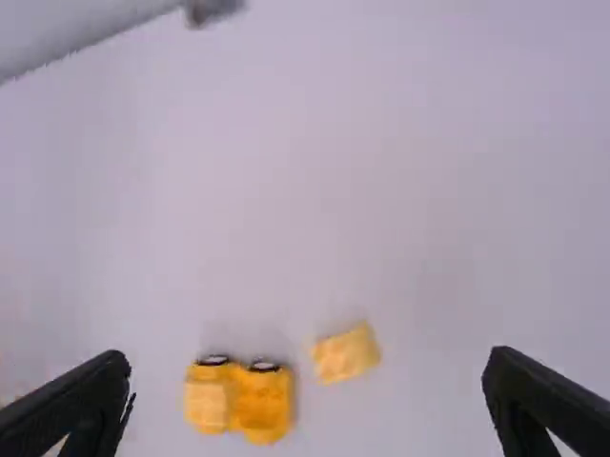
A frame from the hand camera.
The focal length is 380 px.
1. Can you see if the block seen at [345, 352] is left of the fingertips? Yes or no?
No.
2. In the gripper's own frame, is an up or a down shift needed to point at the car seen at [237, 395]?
Down.
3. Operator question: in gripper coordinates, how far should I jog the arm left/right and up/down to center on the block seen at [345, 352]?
0.029 m right; 0.135 m down.
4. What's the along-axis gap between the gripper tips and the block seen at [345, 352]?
0.148 m.
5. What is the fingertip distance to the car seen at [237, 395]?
0.237 m.
